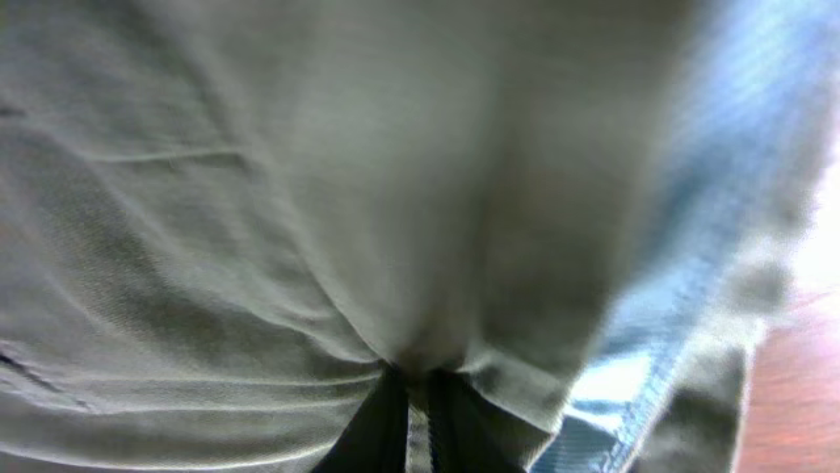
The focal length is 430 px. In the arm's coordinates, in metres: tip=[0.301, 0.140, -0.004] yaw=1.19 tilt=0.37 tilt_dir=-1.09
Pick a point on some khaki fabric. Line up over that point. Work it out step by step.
Khaki fabric: pixel (330, 197)
Going straight down, the gripper lands at: (425, 356)
Gap right in the picture ≈ -0.021 m
Gap up in the picture ≈ 0.039 m
Picture right, in the arm's axes = (cos(yaw), sin(yaw)) = (cos(1.19), sin(1.19)) = (0.372, 0.928)
Picture up, in the arm's axes = (-sin(yaw), cos(yaw)) = (-0.928, 0.372)
Move = gap right × picture right + gap up × picture up = -0.021 × (0.372, 0.928) + 0.039 × (-0.928, 0.372) = (-0.044, -0.005) m
Target = tip + move = (0.301, 0.140) + (-0.044, -0.005) = (0.257, 0.135) m
Distance to move = √((-0.044)² + (-0.005)²) = 0.044 m
Lined up before the move (within 0.02 m)? 0.044 ≥ 0.02, so no
